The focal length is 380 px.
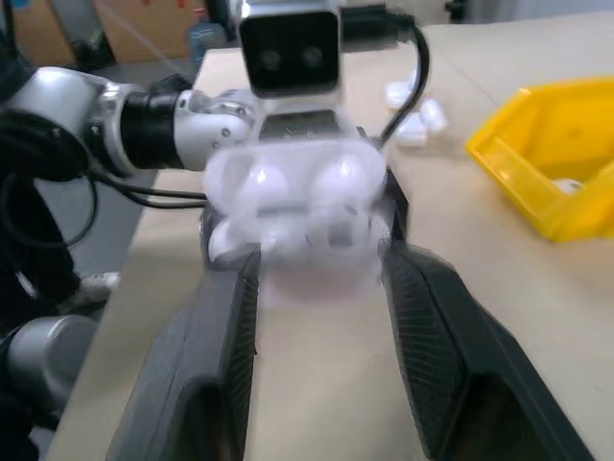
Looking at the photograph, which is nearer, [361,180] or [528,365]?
[528,365]

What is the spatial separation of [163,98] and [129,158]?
5.1 cm

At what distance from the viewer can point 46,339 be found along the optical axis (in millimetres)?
354

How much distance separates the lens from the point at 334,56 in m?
0.169

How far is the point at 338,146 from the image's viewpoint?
0.369 ft

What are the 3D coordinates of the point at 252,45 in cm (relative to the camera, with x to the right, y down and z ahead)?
(-2.1, -8.0, 16.3)

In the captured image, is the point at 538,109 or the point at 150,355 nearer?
the point at 150,355

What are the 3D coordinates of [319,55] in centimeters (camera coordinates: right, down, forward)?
(0.8, -7.8, 16.8)

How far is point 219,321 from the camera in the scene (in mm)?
65

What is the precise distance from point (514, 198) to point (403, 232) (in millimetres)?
189

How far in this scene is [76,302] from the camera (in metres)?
1.070

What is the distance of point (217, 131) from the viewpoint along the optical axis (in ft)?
0.845

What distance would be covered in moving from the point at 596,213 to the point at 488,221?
0.225 ft

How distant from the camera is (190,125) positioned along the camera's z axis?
0.854 ft

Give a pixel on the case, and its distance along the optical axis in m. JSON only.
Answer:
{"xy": [296, 216], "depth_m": 0.110}

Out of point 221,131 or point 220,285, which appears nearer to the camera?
point 220,285

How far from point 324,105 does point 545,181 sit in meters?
0.191

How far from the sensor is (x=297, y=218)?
10.9 centimetres
